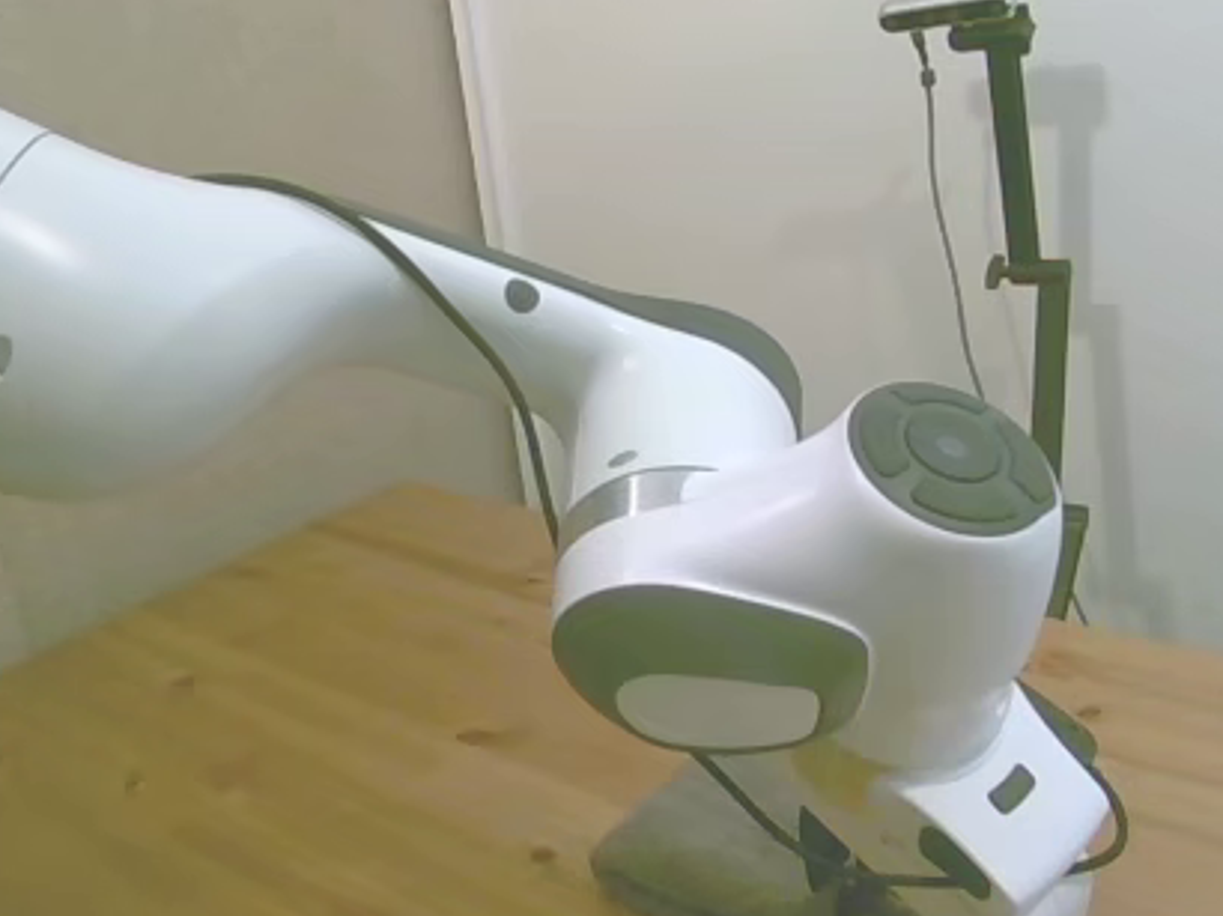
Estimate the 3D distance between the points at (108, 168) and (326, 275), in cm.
7.6
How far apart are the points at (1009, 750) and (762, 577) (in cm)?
15.2
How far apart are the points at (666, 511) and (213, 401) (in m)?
0.156
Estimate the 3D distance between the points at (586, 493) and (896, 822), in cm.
17.9
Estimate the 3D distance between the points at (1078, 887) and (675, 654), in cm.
21.0
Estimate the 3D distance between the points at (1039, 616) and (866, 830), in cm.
18.1
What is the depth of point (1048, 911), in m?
0.447
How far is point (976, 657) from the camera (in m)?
0.392
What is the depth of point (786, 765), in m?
0.553
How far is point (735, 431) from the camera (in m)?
0.437
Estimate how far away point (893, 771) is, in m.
0.443
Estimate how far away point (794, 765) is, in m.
0.546
